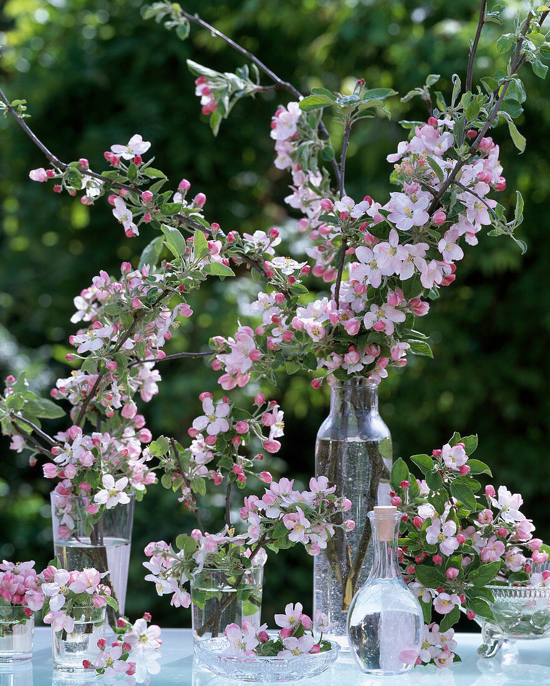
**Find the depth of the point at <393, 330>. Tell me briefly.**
Its depth is about 115.3 centimeters.

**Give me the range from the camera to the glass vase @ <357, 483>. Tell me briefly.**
It's about 121.5 centimeters away.

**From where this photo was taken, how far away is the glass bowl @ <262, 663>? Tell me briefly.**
Its depth is about 111.9 centimeters.

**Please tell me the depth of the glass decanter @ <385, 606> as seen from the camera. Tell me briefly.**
Maybe 110.1 centimeters.

